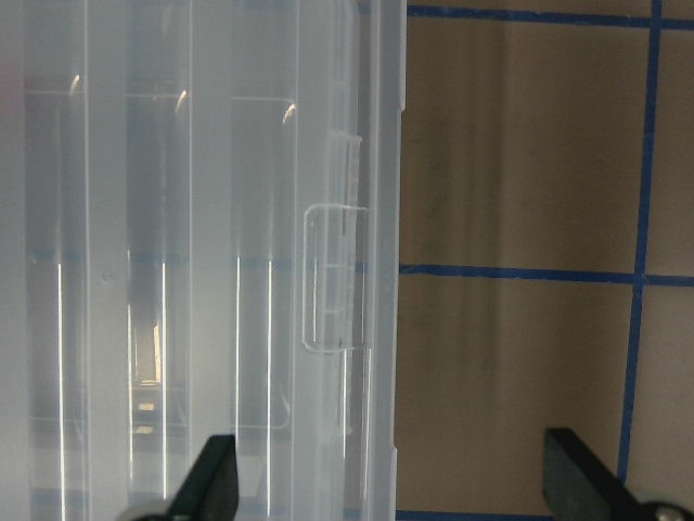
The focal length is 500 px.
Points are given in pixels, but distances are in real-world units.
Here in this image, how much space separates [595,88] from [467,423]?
335 mm

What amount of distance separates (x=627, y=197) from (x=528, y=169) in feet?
0.32

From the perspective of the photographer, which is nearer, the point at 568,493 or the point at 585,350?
the point at 568,493

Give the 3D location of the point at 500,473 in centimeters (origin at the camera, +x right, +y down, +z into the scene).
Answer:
(14.6, 20.6, 48.6)

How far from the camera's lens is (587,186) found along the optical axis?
47.0 cm

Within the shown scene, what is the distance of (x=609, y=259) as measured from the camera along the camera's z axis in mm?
474

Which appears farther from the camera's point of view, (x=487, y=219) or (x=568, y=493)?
(x=487, y=219)

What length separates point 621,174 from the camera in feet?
1.54

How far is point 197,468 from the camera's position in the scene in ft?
0.41

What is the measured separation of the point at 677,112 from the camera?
466 mm

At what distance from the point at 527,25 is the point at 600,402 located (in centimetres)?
35.9

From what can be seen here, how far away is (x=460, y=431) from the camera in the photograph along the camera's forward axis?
0.48m

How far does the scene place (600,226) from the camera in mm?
472

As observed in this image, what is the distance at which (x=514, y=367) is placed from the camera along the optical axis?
0.48 metres

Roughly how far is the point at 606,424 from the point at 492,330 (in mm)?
144

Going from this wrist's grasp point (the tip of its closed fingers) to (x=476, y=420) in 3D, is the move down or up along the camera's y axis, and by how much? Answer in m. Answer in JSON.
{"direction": "down", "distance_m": 0.095}

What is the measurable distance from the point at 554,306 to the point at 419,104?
228mm

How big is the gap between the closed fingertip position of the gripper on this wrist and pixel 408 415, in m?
0.34

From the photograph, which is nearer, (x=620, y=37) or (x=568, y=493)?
(x=568, y=493)

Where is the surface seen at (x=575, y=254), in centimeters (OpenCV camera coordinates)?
(21.2, -0.6, 47.4)

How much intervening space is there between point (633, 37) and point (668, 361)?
306 millimetres

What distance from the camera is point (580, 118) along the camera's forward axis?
0.47 meters

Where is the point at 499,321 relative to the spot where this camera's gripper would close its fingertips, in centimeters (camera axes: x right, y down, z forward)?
(13.0, 0.0, 31.7)

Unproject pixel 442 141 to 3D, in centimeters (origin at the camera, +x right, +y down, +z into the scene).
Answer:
(8.7, -11.0, 46.6)

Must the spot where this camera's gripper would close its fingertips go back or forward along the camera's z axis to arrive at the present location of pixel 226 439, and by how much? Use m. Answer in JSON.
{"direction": "back", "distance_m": 0.019}
